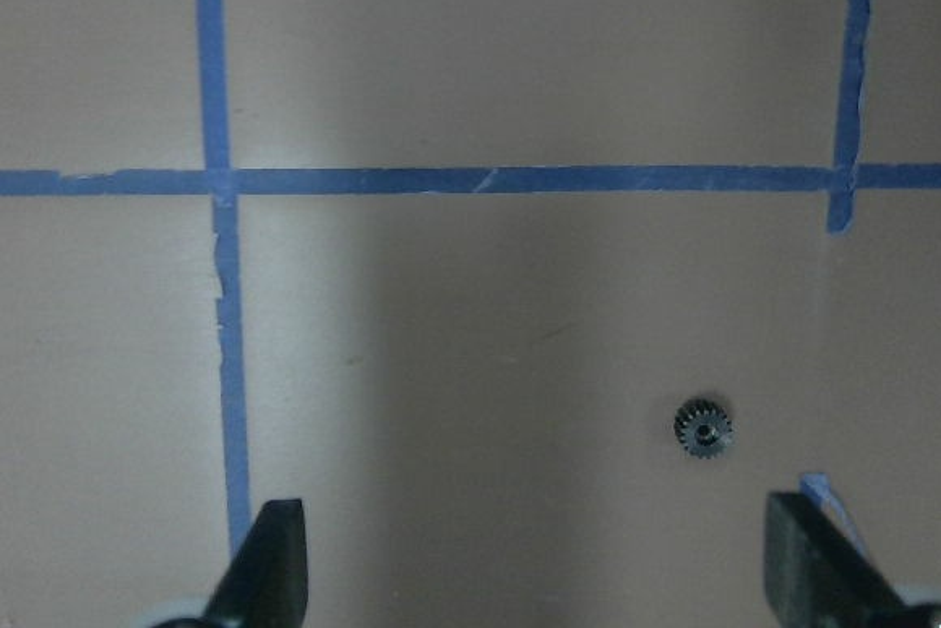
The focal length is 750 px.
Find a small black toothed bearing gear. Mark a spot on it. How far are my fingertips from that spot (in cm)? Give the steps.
Where the fingertips would meet: pixel (529, 511), depth ≈ 16.0 cm
Small black toothed bearing gear: pixel (703, 429), depth ≈ 31.0 cm
Ahead = object depth − fingertip depth = 31.0 − 16.0 = 15.0 cm
Right of the fingertips ≈ 8.3 cm
Down from the fingertips ≈ 2.0 cm
Straight-line distance = √(ahead² + right² + down²) = √(15.0² + 8.3² + 2.0²) = 17.3 cm
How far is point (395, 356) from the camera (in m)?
0.308
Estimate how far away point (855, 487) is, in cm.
31.7
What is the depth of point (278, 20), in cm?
28.6
